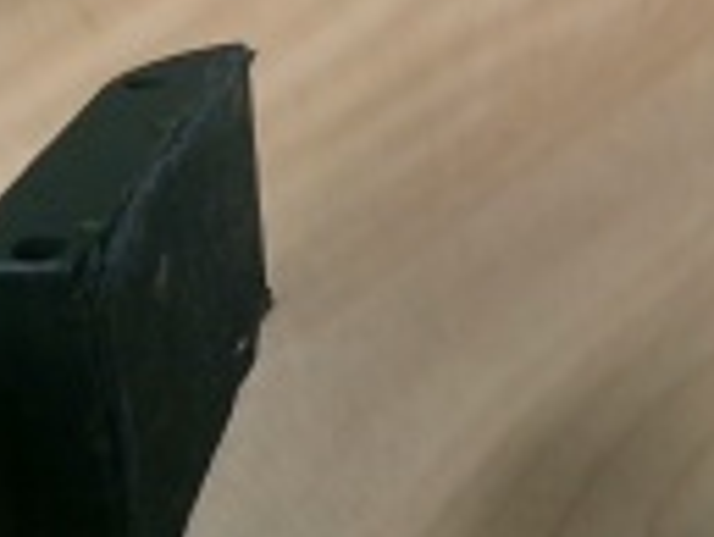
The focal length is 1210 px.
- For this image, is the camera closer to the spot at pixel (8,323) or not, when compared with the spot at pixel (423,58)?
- Yes.
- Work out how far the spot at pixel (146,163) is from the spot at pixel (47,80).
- 0.083 m.
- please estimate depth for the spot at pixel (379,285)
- 0.148 m.
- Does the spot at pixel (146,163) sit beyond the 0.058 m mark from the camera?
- Yes.
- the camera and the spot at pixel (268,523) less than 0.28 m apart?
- Yes.
